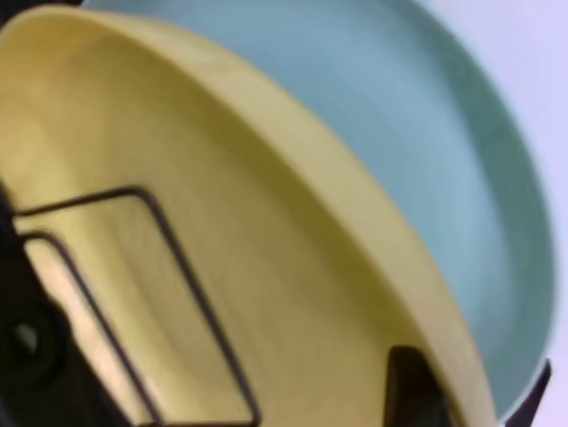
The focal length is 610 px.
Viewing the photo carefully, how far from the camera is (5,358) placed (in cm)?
24.7

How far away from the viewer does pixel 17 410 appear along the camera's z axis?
24.7 centimetres

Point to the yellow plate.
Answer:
(221,275)

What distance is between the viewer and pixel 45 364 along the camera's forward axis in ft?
0.843

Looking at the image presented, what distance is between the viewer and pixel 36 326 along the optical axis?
25.6 centimetres

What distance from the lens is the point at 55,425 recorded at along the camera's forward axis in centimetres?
25.6

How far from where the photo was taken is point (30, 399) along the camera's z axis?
0.251 meters

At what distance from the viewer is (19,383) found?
250mm

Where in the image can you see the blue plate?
(369,105)
